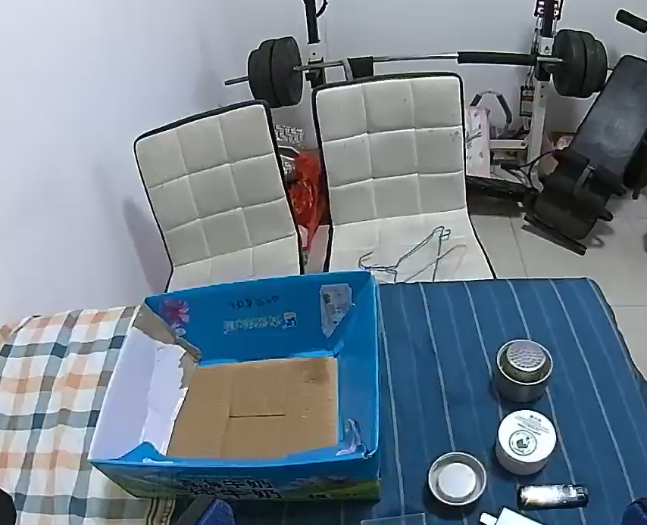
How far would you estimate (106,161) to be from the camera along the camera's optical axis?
1.342 meters

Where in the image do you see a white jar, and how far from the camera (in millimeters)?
(527, 442), 454 millimeters

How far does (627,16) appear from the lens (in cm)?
161.4

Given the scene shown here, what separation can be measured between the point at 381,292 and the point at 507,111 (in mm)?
1898

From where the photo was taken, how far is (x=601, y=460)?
17.48 inches

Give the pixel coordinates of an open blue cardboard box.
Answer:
(365, 373)

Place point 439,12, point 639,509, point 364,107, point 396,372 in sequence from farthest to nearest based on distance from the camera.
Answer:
point 439,12
point 364,107
point 396,372
point 639,509

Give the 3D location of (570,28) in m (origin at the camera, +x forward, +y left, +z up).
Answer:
(1.860, -1.097, 1.229)

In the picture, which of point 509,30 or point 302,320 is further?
point 509,30

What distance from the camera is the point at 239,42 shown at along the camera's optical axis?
2.201m

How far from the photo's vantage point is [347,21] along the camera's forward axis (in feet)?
6.767

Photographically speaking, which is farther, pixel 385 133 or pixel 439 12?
pixel 439 12

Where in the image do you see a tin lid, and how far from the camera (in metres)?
[458, 476], 0.457 metres

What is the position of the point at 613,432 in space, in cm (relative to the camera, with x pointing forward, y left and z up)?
(46.7, -35.5, -20.1)

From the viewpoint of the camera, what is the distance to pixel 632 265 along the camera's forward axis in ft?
5.469

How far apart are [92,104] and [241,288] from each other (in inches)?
40.21

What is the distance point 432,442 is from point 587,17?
2.231 m

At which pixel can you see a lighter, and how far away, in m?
[551,497], 0.421 m

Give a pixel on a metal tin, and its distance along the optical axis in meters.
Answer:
(520, 370), 0.512 meters

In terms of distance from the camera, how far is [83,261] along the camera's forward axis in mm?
1222

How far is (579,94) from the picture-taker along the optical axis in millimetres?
1752

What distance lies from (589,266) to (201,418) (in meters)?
1.680
